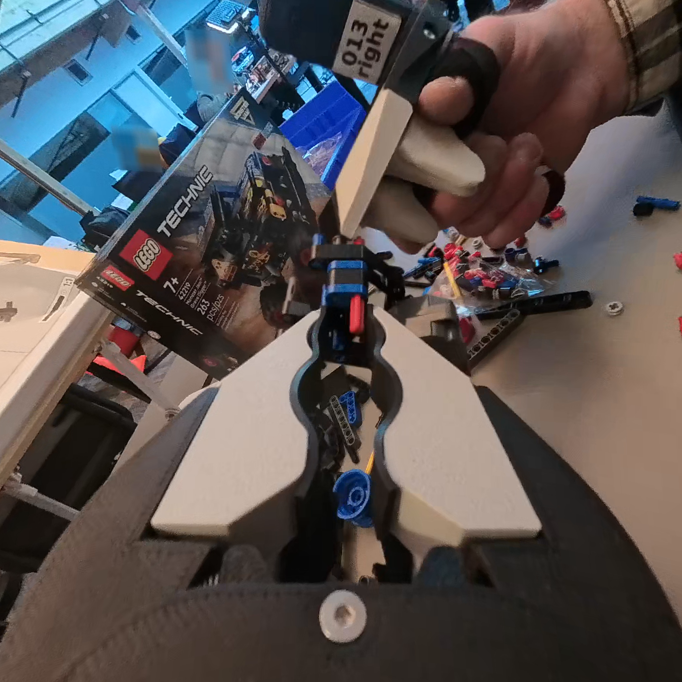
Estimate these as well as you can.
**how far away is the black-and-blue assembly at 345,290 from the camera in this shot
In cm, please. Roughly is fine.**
14 cm

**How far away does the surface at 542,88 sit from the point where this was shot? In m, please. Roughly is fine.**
0.21 m

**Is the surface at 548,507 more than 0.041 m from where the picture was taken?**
yes

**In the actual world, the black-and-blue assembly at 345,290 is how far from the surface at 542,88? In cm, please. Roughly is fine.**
17 cm

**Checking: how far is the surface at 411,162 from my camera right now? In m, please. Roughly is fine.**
0.16 m

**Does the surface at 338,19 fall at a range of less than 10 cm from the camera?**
no

